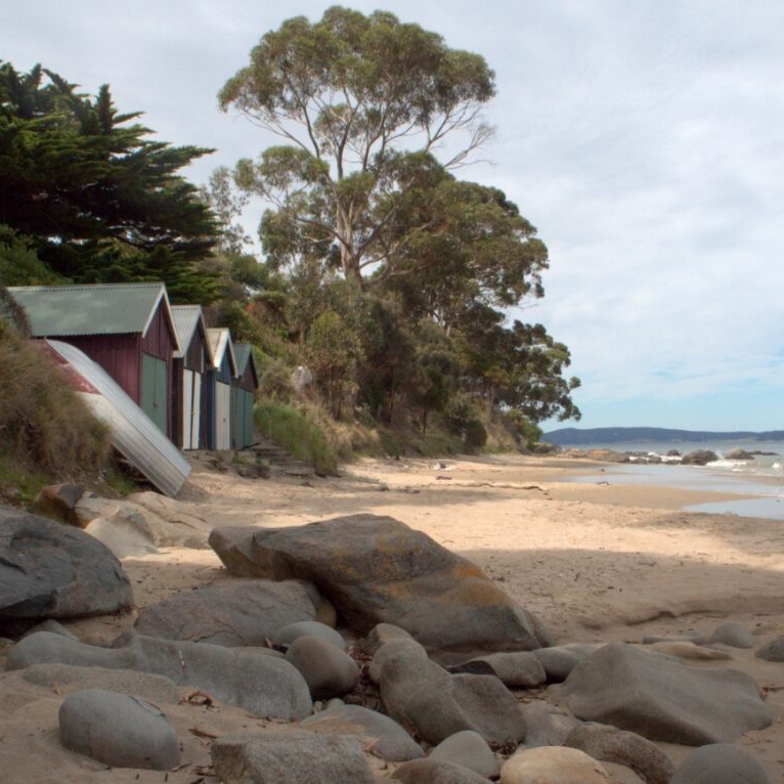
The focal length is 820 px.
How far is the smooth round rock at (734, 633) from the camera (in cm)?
606.6
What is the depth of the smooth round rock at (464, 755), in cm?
358.4
